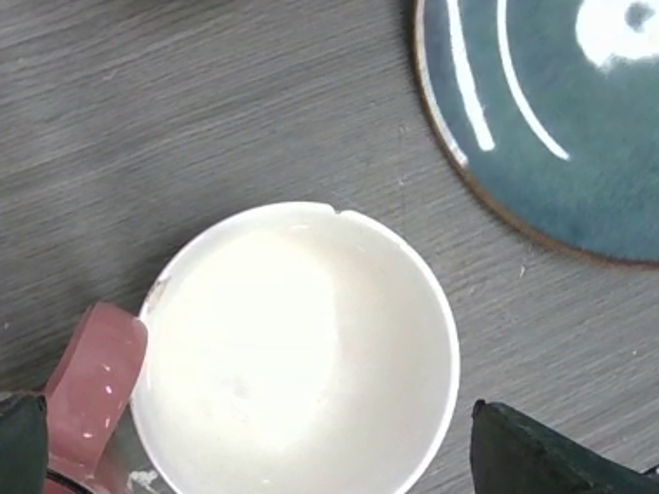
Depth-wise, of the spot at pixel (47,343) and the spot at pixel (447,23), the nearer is the spot at pixel (47,343).
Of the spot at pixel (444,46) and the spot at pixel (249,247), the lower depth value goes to the spot at pixel (249,247).
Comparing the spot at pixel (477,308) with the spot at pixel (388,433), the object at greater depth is the spot at pixel (477,308).
